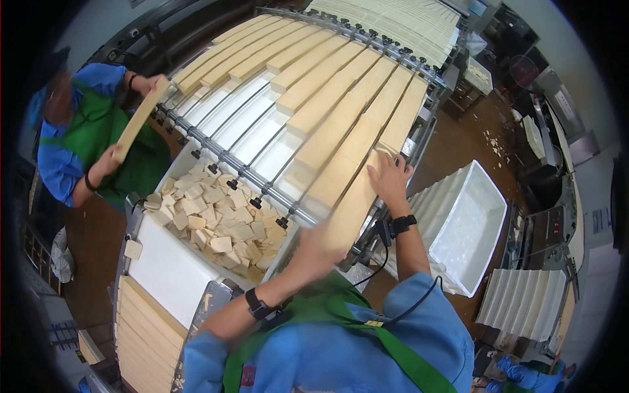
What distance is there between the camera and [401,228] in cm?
45.5

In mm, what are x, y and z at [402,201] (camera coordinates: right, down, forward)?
(203, -4, 480)

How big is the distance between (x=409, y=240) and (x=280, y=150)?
0.449 meters

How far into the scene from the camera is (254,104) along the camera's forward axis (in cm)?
66.5

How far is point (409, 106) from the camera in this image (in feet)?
2.154

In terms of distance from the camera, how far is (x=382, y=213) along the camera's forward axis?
2.021 feet

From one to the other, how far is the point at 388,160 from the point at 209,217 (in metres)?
0.711

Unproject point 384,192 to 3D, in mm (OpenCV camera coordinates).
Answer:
(161, -27, 496)

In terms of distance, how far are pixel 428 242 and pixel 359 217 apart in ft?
1.732

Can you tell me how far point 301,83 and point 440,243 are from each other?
3.269 ft

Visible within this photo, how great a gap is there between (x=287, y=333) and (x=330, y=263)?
5.94 inches

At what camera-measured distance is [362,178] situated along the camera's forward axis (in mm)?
555

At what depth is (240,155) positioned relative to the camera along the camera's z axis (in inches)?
23.70

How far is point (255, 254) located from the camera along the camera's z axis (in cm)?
76.2

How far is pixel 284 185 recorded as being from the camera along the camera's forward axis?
59.4 cm

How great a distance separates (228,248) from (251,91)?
0.614m

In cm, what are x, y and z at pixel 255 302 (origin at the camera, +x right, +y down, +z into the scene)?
(-11.6, 17.4, 30.9)

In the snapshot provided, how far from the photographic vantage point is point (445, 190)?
1.066m
